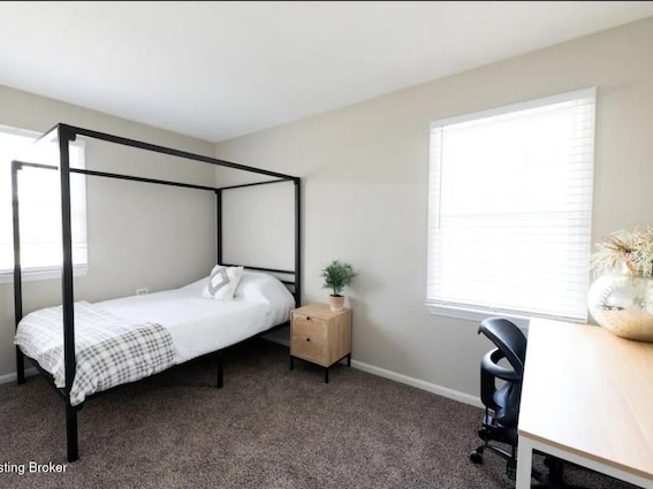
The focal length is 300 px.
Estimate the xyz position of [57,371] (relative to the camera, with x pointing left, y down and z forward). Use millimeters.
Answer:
(1470, 689, 1565)

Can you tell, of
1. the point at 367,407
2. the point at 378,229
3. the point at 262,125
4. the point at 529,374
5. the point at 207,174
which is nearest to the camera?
the point at 529,374

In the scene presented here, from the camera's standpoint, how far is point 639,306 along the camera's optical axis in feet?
1.79

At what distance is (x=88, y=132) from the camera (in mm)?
1460

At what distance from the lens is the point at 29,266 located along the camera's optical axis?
7.58 feet

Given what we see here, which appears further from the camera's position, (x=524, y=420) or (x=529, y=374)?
(x=529, y=374)

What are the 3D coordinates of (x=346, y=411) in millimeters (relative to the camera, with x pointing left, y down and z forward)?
(-122, 1116, 2036)

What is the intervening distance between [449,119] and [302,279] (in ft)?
5.97

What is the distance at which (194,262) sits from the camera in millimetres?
3453

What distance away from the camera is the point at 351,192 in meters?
2.63

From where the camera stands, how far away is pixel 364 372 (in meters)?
2.60

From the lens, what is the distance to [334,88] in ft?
7.31

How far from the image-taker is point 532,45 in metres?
1.28

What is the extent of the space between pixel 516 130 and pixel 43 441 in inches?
111

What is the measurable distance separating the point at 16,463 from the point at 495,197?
2.88 meters

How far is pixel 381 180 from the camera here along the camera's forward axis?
246 cm

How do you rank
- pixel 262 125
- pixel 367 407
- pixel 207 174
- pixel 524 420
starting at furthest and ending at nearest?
pixel 207 174
pixel 262 125
pixel 367 407
pixel 524 420

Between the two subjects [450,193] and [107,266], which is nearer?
[450,193]

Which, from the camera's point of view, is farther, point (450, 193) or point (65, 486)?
point (450, 193)

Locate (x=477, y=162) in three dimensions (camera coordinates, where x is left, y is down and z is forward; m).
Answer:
(-0.85, -0.47, 1.79)

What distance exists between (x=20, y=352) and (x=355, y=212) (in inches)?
110

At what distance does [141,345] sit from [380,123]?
91.2 inches

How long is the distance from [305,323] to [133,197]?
213cm
